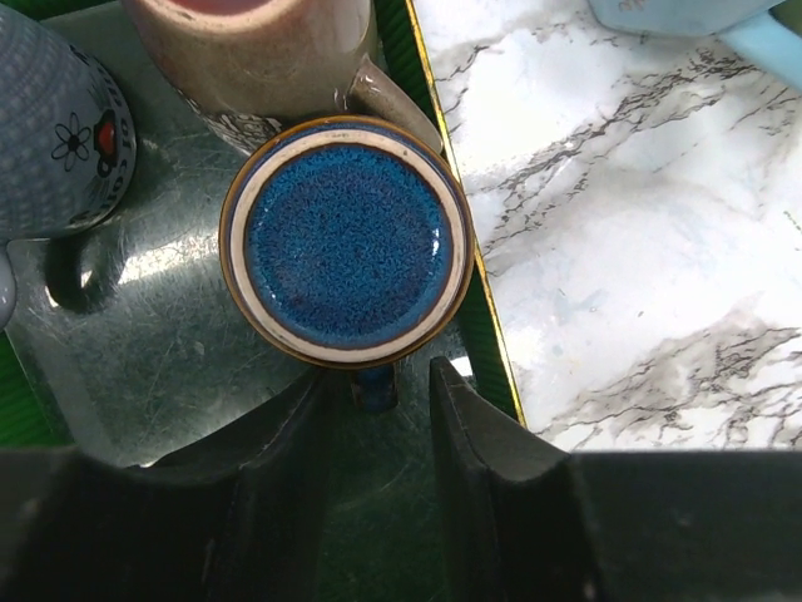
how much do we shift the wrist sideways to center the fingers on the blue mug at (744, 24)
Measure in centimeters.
right by 11.3
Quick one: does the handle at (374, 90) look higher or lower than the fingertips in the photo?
higher
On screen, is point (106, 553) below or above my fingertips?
below
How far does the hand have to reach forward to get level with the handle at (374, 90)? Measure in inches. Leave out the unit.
1.9
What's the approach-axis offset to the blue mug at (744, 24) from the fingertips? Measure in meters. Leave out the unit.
0.084
